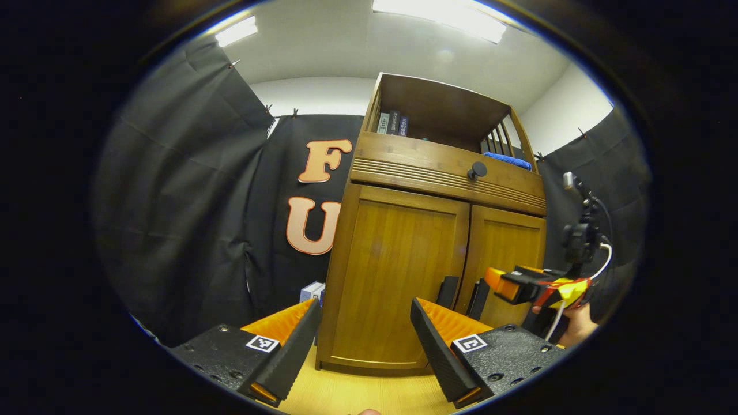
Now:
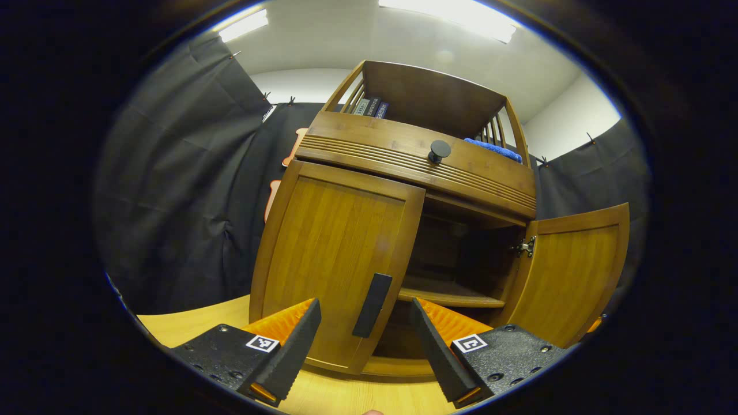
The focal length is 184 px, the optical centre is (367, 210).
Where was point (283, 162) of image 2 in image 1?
[300, 178]
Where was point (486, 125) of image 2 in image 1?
[492, 131]
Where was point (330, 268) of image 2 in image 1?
[402, 280]
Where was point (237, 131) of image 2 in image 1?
[245, 147]
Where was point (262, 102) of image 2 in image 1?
[264, 115]
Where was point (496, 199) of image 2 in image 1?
[518, 205]
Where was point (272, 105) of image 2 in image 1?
[275, 118]
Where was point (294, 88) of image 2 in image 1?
[293, 99]
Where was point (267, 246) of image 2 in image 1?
[338, 270]
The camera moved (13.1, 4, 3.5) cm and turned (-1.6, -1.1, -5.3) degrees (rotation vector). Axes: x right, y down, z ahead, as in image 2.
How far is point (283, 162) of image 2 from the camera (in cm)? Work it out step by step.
Same point in image 1: (300, 178)
Lens distortion: too large to triangulate
Estimated depth ≈ 94.1 cm
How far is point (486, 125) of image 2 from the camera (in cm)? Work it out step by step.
Same point in image 1: (492, 131)
Lens distortion: too large to triangulate
Estimated depth ≈ 64.7 cm
